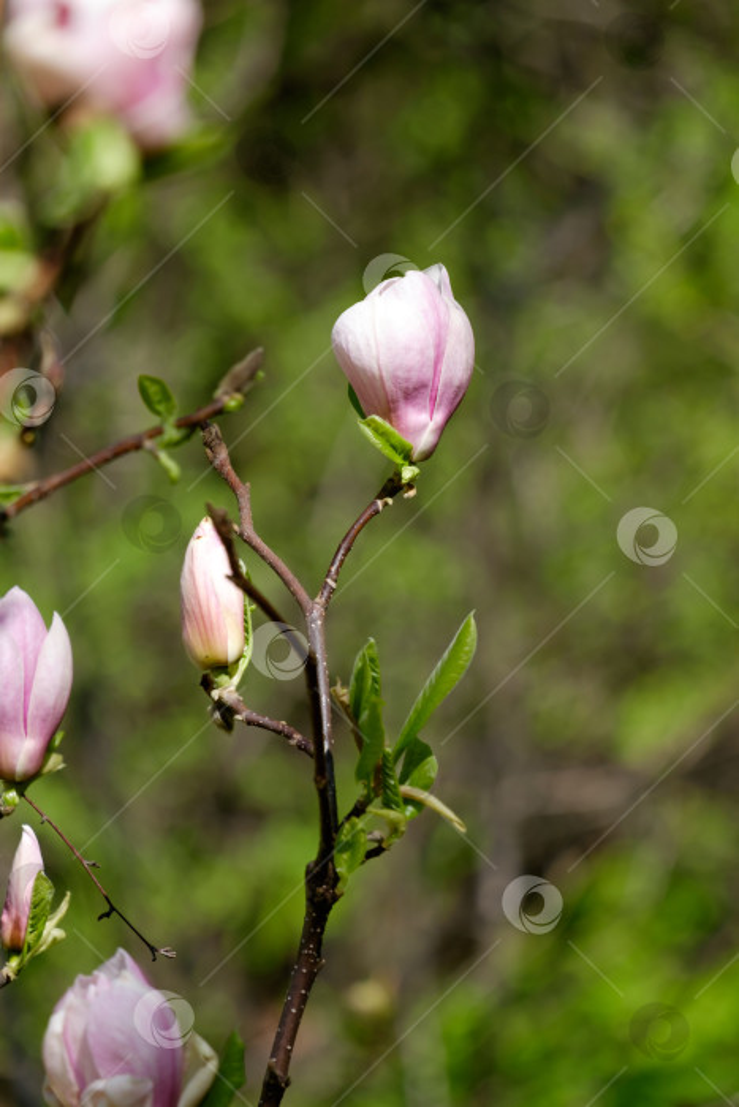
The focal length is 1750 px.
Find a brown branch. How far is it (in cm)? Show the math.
Position in the image: (246, 514)
Edges: (203, 427), (306, 615)
Apparent span = √((306 − 203)² + (615 − 427)²) = 214 px
Real span ≈ 6.4 cm
Depth = focal length × real span / apparent span = 1750 × 6.4 / 214 = 52.3 cm
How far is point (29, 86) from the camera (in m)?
0.603
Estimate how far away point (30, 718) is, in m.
0.536
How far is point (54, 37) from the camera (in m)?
0.595
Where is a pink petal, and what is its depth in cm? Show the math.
Position in the image: (48, 695)
Edges: (30, 774), (60, 619)
Apparent span = √((60 − 30)² + (774 − 619)²) = 158 px
Real span ≈ 4.8 cm
Depth = focal length × real span / apparent span = 1750 × 4.8 / 158 = 53.2 cm
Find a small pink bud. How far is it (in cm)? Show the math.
Position in the image: (409, 355)
Edges: (401, 277), (418, 460)
Apparent span = √((418 − 401)² + (460 − 277)²) = 184 px
Real span ≈ 5.8 cm
Depth = focal length × real span / apparent span = 1750 × 5.8 / 184 = 55.2 cm
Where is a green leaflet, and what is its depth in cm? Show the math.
Position in the image: (440, 683)
Edges: (394, 758), (473, 614)
Apparent span = √((473 − 394)² + (758 − 614)²) = 164 px
Real span ≈ 5.1 cm
Depth = focal length × real span / apparent span = 1750 × 5.1 / 164 = 54.4 cm
